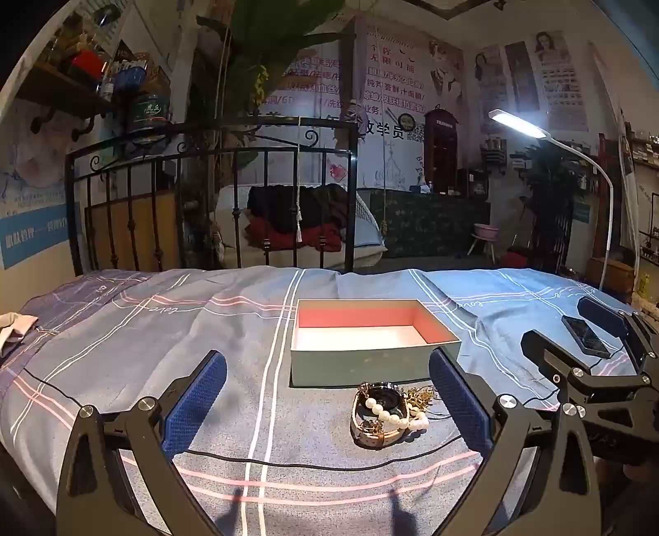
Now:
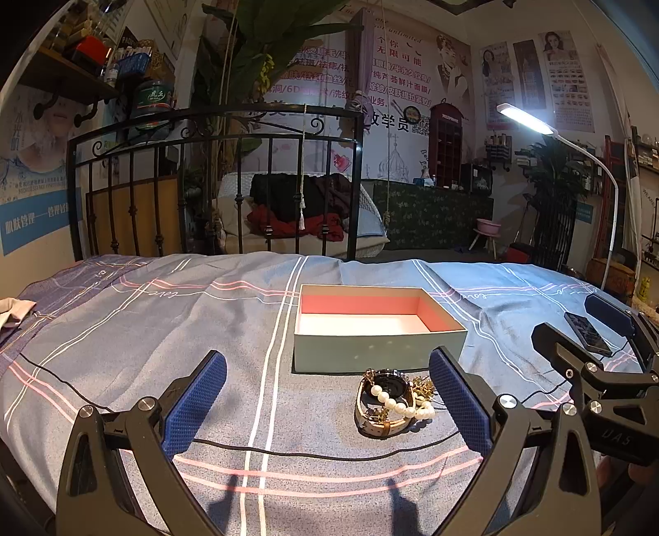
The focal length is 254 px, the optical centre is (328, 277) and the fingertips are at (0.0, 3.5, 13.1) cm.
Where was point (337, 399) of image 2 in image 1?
[334, 412]
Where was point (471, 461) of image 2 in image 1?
[465, 469]
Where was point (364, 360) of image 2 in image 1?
[360, 373]
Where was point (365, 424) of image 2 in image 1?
[360, 435]
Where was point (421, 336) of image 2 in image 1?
[416, 348]
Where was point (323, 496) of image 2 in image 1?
[319, 504]
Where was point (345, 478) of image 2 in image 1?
[341, 488]
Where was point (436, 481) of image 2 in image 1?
[428, 490]
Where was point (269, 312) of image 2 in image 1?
[268, 327]
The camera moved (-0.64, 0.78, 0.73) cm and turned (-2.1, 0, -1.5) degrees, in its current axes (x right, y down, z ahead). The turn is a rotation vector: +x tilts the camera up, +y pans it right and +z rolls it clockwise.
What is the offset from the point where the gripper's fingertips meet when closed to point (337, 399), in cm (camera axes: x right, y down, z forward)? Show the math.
In image 1: (334, 412)
Lens distortion: too large to triangulate
Depth by eye: about 22.3 cm
Right of the camera: about 0.9 cm
Down from the camera: about 11.6 cm
Offset = (right, down, depth) - fingertips = (0.9, 11.6, 22.3) - (0.0, 3.5, 13.1) = (0.9, 8.1, 9.2) cm
Between the fingers? no
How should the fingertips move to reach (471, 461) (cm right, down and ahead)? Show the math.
In image 1: (465, 469)
Lens distortion: too large to triangulate
Depth by eye: about 13.6 cm
Right of the camera: about 11.3 cm
Down from the camera: about 14.5 cm
Offset = (right, down, depth) - fingertips = (11.3, 14.5, 13.6) - (0.0, 3.5, 13.1) = (11.3, 11.0, 0.5) cm
Between the fingers? no
